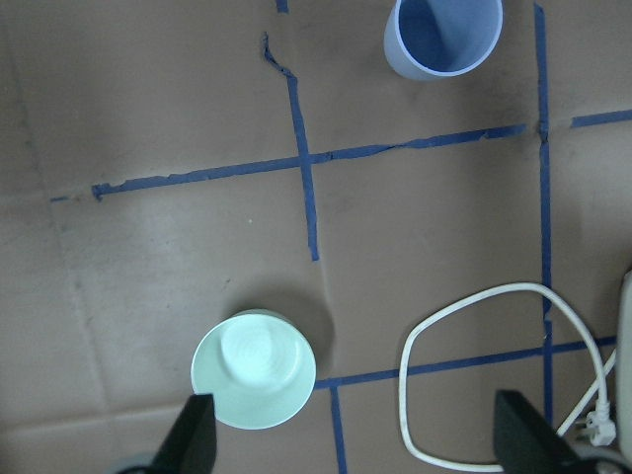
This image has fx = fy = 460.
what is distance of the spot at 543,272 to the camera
The spot at 543,272 sits about 47.7 cm away.
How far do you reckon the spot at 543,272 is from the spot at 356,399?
The distance is about 24.1 cm.
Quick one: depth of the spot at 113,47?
It's roughly 41.5 cm from the lens.
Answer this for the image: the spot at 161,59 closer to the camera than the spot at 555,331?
Yes.
